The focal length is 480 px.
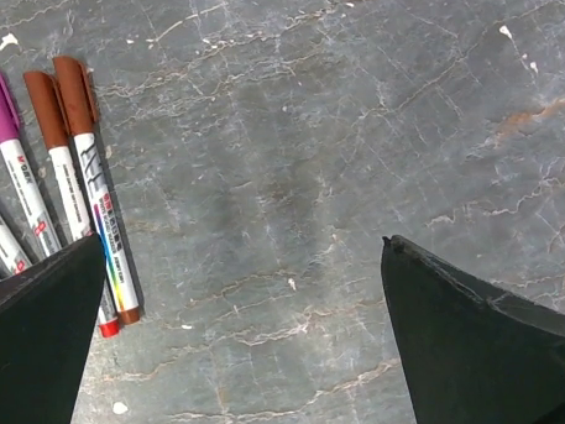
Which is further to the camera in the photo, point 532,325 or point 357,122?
point 357,122

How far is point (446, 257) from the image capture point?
0.263 metres

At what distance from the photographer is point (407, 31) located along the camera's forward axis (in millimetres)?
261

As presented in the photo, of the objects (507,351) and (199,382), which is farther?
(199,382)

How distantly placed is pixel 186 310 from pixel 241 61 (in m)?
0.135

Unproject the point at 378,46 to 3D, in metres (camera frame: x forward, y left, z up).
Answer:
(0.260, -0.051, 0.089)

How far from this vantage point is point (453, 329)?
103mm

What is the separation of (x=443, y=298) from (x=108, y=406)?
0.671 ft

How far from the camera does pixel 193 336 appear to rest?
25.1 cm

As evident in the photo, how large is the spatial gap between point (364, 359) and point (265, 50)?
171 mm

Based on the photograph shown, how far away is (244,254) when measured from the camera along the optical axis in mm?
253

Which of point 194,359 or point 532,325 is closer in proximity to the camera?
point 532,325

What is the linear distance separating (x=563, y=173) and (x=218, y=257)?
0.624 feet

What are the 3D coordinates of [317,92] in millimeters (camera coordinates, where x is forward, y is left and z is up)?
(256, -18, 64)

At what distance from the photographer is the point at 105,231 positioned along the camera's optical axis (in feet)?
0.776

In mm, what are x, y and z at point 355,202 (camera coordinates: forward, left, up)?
(258, -38, 5)

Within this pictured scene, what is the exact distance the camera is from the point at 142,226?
9.77 inches

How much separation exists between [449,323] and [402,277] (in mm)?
30

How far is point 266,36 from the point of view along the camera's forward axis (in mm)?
254

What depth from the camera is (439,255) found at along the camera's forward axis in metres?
0.262

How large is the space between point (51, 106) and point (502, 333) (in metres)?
0.228
